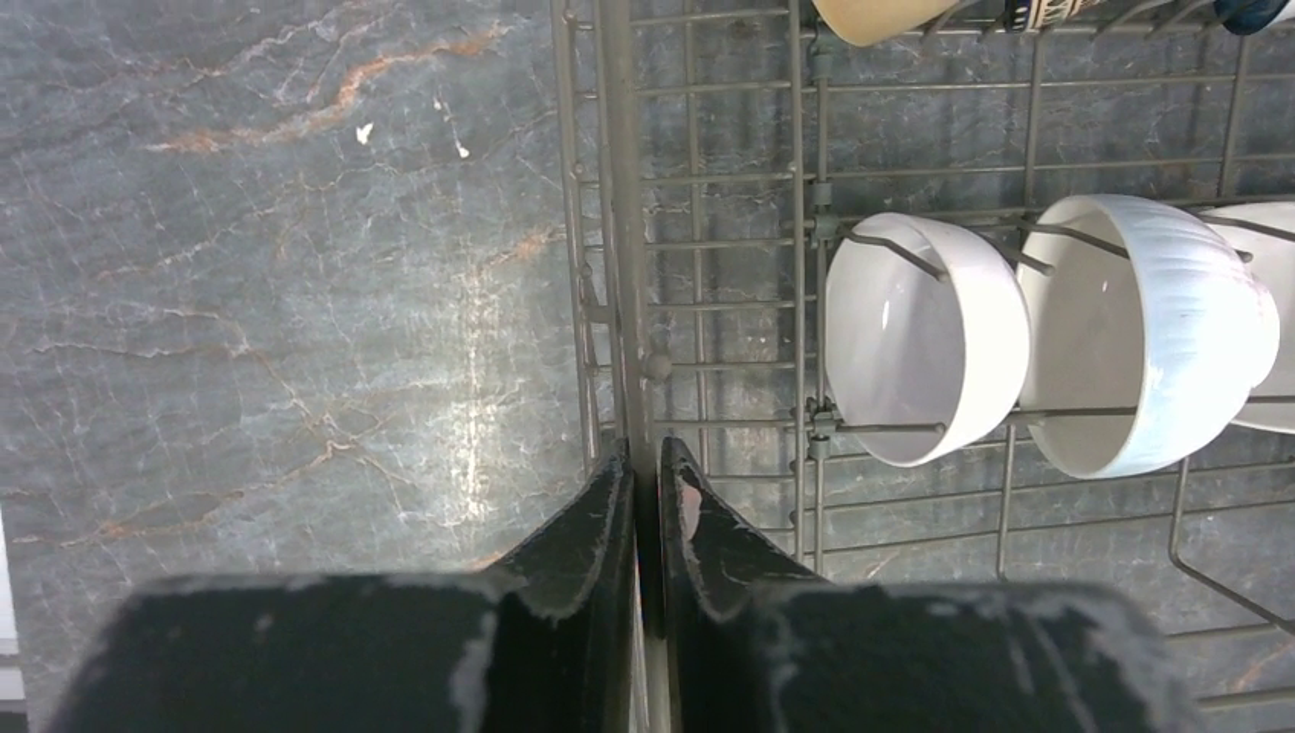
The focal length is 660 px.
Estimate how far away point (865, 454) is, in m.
0.39
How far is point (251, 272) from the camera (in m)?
0.33
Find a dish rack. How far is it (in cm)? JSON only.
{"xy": [753, 133], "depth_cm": 34.2}
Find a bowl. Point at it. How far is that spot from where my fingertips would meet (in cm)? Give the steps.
Where the fingertips would meet: pixel (649, 451), depth ≈ 14.9 cm
Bowl: pixel (929, 336), depth ≈ 28.5 cm
Forward = object depth − fingertip depth = 28.5 − 14.9 = 13.6 cm
Right of the fingertips ≈ 11.9 cm
Down from the fingertips ≈ -3.2 cm
Distance = √(forward² + right² + down²) = √(13.6² + 11.9² + (-3.2)²) = 18.4 cm
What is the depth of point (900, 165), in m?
0.35
